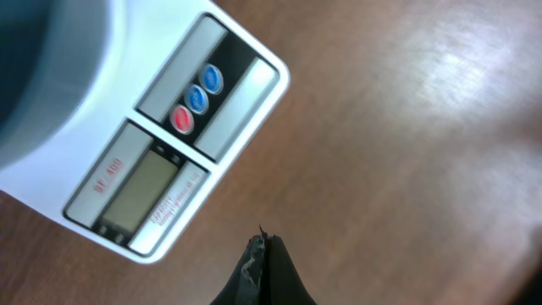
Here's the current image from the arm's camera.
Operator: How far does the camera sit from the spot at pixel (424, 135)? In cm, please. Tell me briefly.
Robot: Close to 19.6 centimeters.
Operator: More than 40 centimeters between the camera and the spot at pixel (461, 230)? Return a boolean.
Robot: False
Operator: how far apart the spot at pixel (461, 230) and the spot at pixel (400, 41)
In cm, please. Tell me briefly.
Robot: Straight line: 15.0 centimeters.
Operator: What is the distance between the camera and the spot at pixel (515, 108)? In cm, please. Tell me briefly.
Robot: It's roughly 20.2 centimeters from the lens.
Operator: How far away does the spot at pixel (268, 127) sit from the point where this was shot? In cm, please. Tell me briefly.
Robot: About 18.3 centimeters.
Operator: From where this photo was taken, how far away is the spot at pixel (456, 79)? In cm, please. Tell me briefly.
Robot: 19.4 centimeters or so.
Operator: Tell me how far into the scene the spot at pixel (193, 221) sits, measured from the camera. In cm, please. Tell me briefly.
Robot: Depth: 18.5 centimeters.
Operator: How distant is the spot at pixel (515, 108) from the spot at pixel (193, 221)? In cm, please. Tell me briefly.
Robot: Roughly 24.7 centimeters in a straight line.
